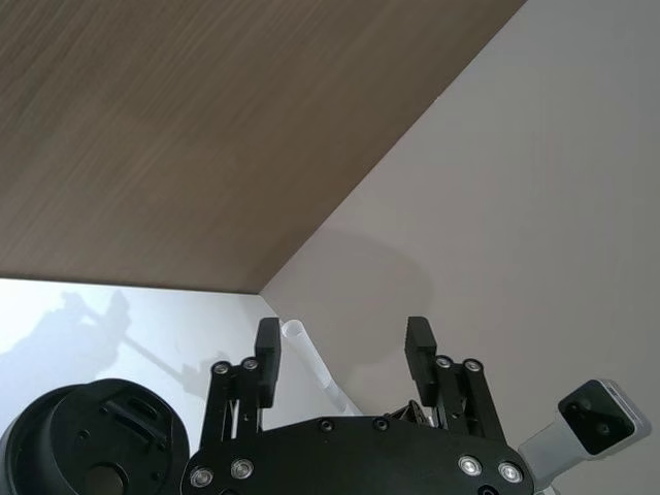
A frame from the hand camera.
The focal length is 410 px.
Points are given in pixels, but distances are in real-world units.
How far do you reckon the spot at pixel (117, 467) is from the spot at pixel (279, 442)?
4.3 inches
What depth does the camera see the spot at pixel (279, 442) at?
4.8 inches
How far is the spot at pixel (50, 337) to the spot at pixel (336, 125)?
17.0 inches
So how far is the spot at pixel (85, 241) from the spot at pixel (471, 342)?
23.2 inches
